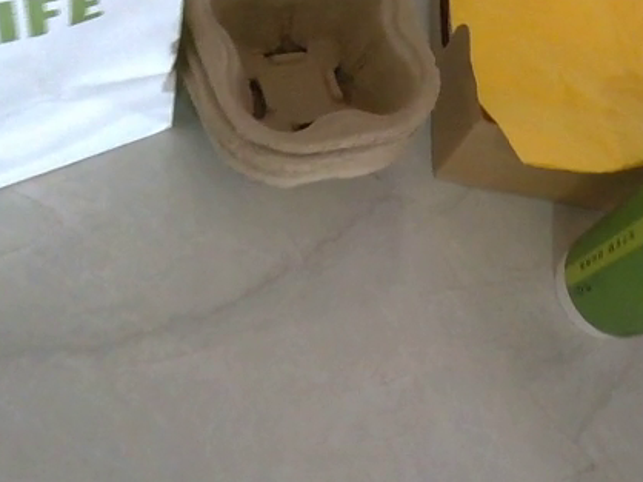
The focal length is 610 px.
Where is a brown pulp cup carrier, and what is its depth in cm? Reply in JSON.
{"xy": [309, 70], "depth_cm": 30.6}
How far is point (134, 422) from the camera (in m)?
0.264
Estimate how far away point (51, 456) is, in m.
0.250
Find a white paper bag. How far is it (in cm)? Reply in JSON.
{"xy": [36, 46], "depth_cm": 20.6}
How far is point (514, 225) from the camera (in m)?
0.358
